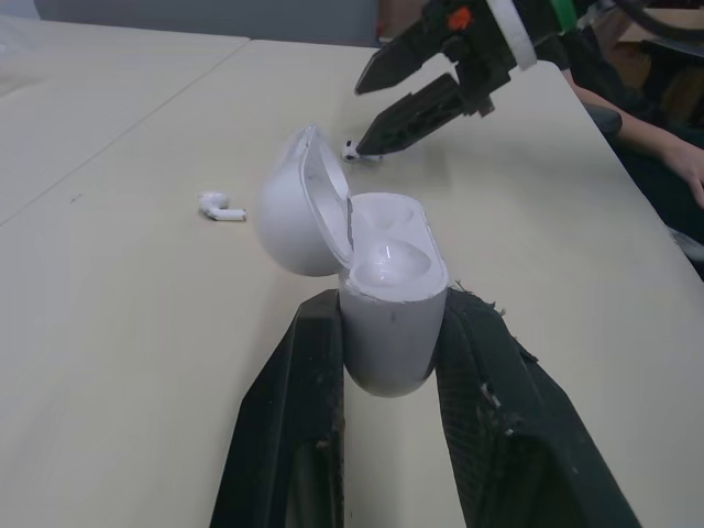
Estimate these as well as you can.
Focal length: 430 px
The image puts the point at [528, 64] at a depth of 21.7 cm.
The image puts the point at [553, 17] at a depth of 20.5 cm.
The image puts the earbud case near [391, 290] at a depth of 7.5 cm.
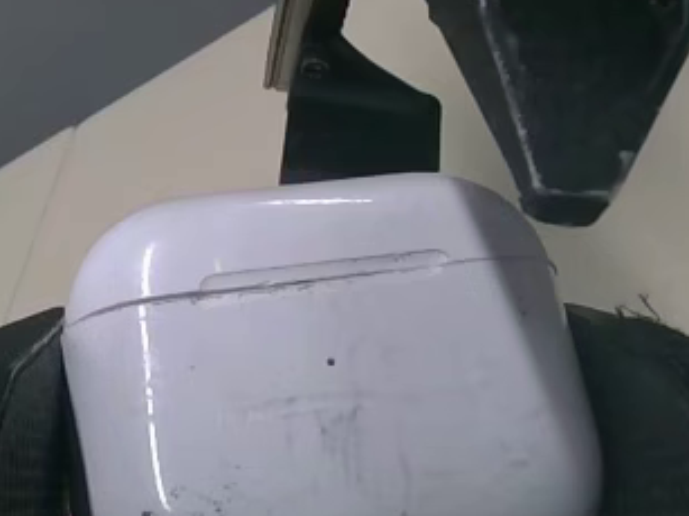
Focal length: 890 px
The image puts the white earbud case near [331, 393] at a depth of 8.1 cm.
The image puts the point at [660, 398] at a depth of 7.5 cm.
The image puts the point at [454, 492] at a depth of 8.0 cm.
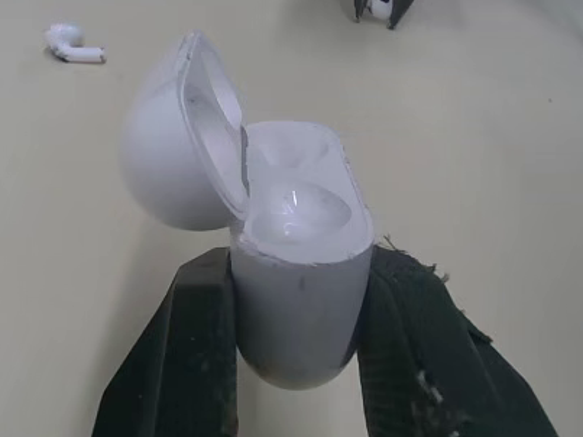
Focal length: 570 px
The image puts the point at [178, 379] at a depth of 6.4 cm.
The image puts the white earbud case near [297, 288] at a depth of 7.6 cm.
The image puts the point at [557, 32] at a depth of 32.3 cm.
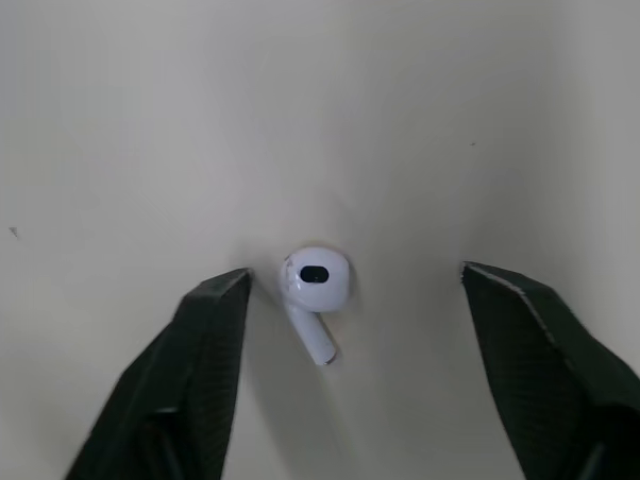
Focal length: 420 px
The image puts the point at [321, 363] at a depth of 11.3 cm.
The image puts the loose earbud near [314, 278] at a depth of 10.3 cm.
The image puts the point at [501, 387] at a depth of 8.2 cm.
